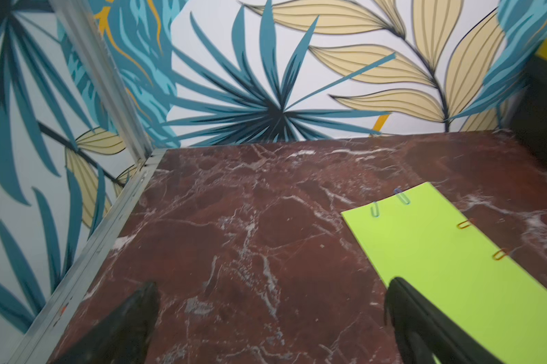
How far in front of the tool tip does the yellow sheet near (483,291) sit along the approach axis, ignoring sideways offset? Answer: ~0.098 metres.
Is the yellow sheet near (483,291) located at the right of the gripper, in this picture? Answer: Yes.
